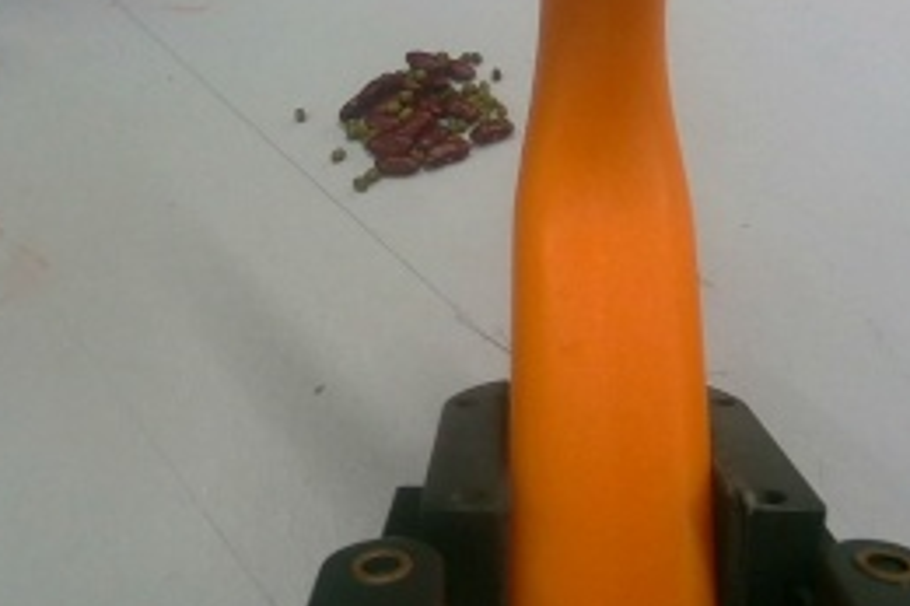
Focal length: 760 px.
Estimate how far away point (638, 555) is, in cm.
8.0
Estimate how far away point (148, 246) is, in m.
0.249
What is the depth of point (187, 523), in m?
0.201
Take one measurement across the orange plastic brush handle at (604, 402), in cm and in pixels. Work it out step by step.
Real span ≈ 2.2 cm
Opposite edges: (512, 402), (705, 402)
Span in the image = 705 − 512 = 193 px
